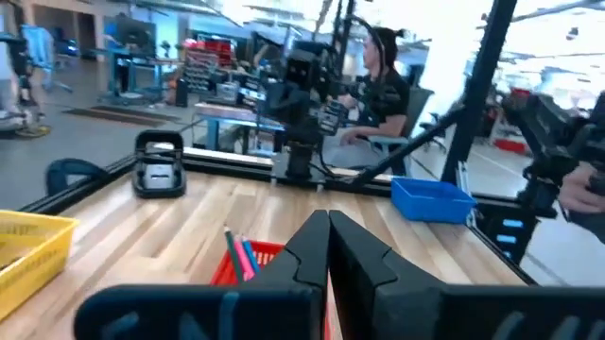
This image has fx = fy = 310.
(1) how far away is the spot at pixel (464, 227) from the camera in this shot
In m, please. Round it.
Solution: 0.63
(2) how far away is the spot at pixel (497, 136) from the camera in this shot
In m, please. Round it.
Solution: 5.03
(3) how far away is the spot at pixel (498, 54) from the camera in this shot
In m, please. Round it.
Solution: 0.62
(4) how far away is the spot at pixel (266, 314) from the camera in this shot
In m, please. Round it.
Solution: 0.03
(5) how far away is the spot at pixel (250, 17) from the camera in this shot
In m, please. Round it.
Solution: 4.65
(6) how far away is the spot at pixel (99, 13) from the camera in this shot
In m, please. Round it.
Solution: 4.49
